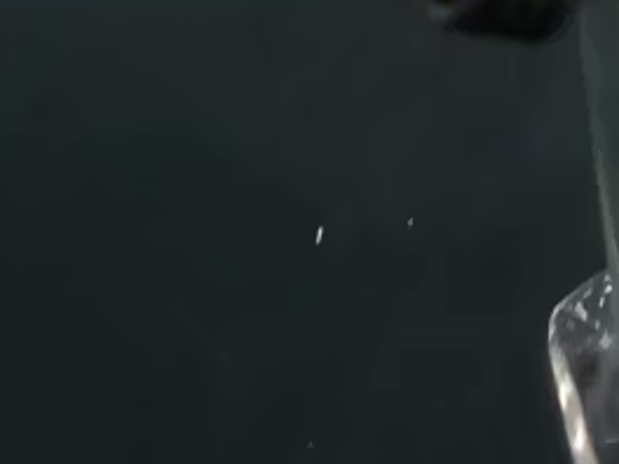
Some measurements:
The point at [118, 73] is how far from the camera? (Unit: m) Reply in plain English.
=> From the viewpoint of this photo, the point at [118, 73] is 0.419 m away.
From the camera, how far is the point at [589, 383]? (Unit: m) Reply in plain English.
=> Measured from the camera, the point at [589, 383] is 0.255 m away.
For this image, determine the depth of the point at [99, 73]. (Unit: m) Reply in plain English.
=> Seen from the camera, the point at [99, 73] lies at a depth of 0.420 m.
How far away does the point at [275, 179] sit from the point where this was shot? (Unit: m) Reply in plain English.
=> The distance from the camera to the point at [275, 179] is 0.392 m.
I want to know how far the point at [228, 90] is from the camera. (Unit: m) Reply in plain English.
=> The point at [228, 90] lies at roughly 0.410 m from the camera.
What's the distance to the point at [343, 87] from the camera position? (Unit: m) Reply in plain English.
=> The camera depth at the point at [343, 87] is 0.404 m.
